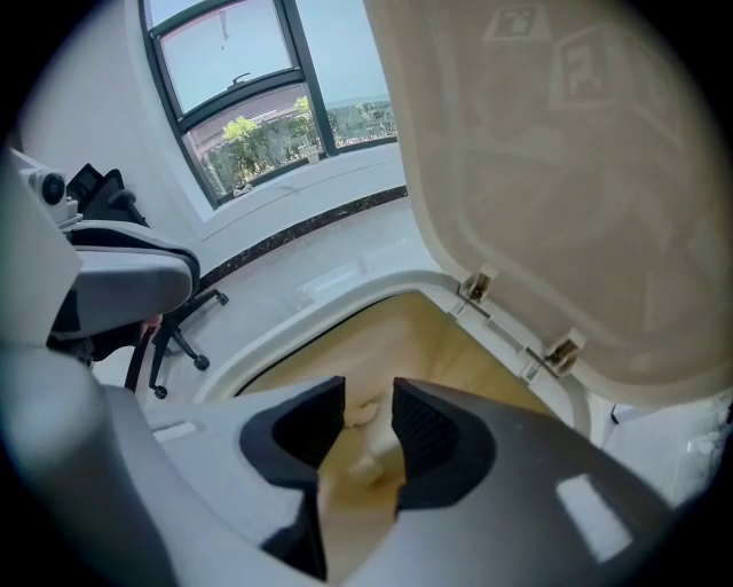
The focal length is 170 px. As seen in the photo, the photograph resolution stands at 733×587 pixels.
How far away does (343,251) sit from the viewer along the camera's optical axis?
3.054 ft

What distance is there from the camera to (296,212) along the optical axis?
3.294 ft

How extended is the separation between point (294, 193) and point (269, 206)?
17.5 cm

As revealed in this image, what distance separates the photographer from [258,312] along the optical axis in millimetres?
744

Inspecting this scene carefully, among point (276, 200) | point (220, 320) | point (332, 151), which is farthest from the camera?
point (332, 151)

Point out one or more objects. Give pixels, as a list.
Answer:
- raised lid [550, 171]
- yellowish bin [344, 303]

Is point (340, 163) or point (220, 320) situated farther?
point (340, 163)

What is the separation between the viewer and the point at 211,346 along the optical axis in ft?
2.12

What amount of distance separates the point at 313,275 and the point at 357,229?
0.43 metres

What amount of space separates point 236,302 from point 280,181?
2.404 feet

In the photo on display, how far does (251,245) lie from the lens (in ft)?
3.23

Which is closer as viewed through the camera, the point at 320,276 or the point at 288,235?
the point at 320,276

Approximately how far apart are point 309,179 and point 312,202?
0.477 ft

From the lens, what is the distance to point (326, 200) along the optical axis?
104.1 centimetres

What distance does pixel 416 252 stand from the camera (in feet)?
2.67

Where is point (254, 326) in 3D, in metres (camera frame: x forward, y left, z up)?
(0.696, 0.511, -0.147)

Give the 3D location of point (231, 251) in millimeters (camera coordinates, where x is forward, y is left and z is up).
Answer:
(936, 878, 273)

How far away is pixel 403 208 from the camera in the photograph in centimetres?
114.7
